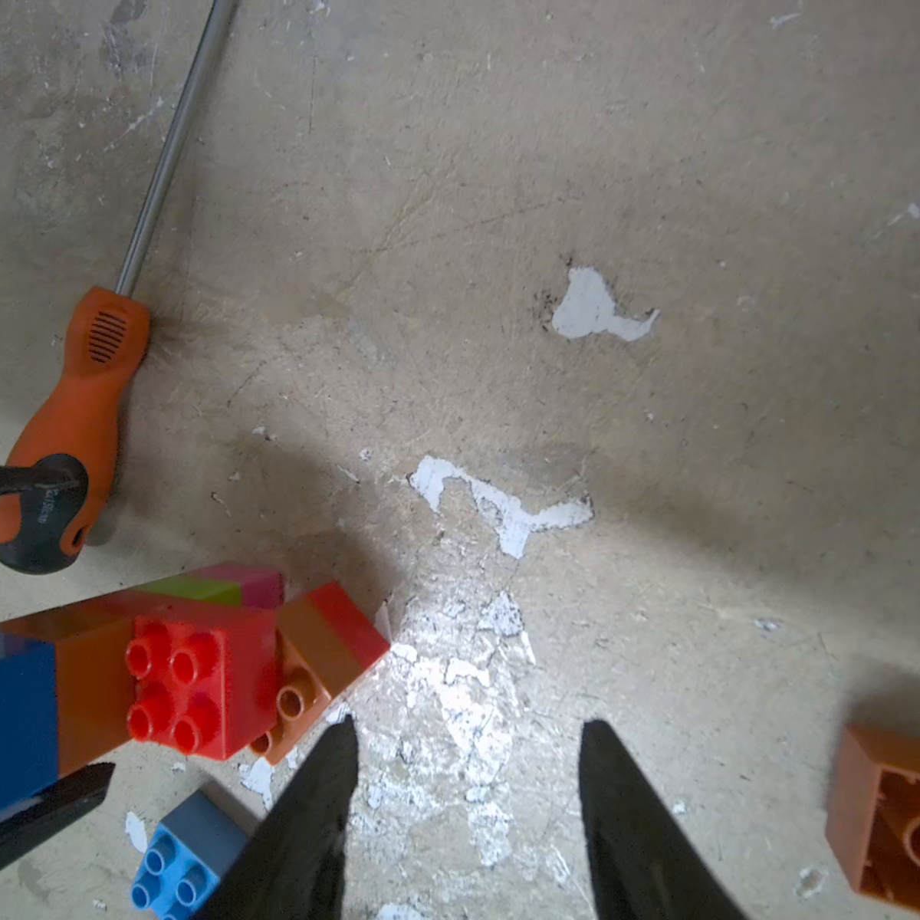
fingertips to the steel shaft @ (x=163, y=180) under 50 cm? Return a boolean.
True
